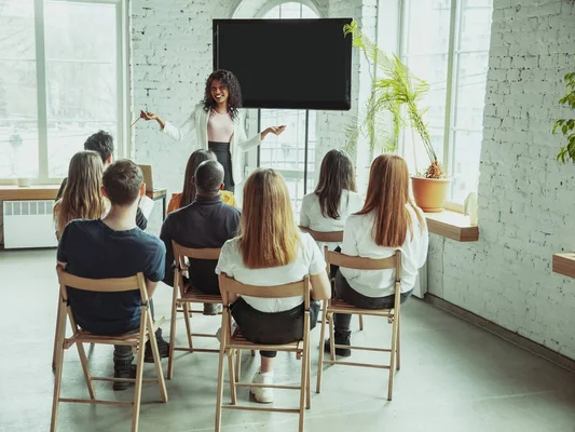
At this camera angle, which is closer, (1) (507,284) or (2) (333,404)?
(2) (333,404)

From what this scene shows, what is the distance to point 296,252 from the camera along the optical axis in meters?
3.33

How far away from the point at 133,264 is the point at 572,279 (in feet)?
8.43

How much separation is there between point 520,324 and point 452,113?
1.85m

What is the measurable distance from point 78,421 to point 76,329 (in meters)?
0.45

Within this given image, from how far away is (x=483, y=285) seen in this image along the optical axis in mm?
5138

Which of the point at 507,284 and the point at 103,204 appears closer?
the point at 103,204

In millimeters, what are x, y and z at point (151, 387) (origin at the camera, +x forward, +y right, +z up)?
(3962, -738, -928)

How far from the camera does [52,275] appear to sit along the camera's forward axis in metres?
6.38

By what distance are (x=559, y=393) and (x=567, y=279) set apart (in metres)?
0.70

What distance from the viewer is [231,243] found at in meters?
3.38

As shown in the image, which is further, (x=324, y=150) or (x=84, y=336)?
(x=324, y=150)

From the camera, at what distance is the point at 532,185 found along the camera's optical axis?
4.59 metres

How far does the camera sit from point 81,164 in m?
3.90

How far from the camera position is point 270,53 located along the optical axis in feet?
19.6

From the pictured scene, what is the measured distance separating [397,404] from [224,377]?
0.97 metres

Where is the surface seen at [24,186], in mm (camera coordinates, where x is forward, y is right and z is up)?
(7346, -2655, 299)

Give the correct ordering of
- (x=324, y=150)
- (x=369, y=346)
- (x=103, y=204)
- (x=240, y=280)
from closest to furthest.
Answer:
(x=240, y=280) < (x=103, y=204) < (x=369, y=346) < (x=324, y=150)

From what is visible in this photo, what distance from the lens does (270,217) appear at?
3.28m

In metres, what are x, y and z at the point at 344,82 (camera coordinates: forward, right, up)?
(5.76, 0.45, 1.05)

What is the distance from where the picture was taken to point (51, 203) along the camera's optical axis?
7341mm

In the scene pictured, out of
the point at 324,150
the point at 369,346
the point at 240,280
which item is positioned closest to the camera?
the point at 240,280

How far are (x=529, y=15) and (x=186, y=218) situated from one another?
2.49m
